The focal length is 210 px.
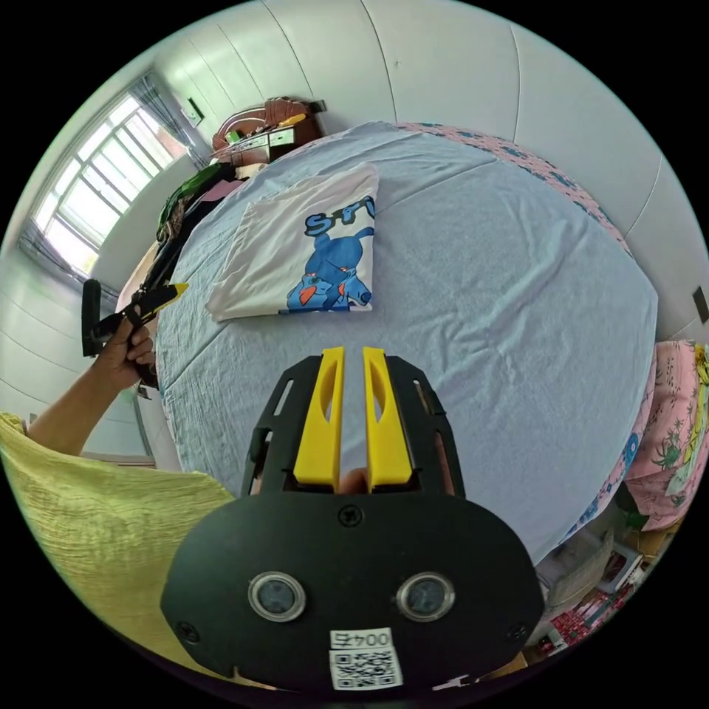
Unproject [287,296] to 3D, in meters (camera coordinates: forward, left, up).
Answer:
(0.292, 0.104, 0.095)

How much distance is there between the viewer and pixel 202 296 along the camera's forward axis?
1.262ft

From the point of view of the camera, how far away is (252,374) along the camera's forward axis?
290 mm

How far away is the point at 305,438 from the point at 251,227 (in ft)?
1.66

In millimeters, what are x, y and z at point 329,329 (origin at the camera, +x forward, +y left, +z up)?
(280, 37, 42)

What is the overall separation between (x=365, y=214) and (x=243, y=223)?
0.30 meters

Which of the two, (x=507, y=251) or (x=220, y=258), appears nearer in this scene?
(x=507, y=251)

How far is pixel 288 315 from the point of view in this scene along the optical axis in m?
0.30

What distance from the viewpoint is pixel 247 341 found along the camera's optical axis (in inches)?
12.24

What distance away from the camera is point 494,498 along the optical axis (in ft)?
0.57

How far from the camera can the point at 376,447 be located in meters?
0.07

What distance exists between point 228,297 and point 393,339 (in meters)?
0.30

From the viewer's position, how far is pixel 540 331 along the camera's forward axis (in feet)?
0.70

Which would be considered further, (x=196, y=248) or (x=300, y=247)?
(x=196, y=248)

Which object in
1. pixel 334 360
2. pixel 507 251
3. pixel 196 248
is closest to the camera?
pixel 334 360

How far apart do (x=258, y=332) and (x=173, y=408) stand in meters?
0.26

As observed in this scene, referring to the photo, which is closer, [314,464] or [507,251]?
[314,464]

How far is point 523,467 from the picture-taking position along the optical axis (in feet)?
0.57

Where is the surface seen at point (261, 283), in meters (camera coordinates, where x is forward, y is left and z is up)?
(0.321, 0.164, 0.132)

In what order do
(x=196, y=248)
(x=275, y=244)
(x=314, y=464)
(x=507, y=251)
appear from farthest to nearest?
(x=196, y=248) > (x=275, y=244) > (x=507, y=251) > (x=314, y=464)

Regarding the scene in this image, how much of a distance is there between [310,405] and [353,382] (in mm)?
169

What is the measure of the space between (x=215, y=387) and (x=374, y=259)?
335 mm

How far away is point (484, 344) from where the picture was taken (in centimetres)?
22.7
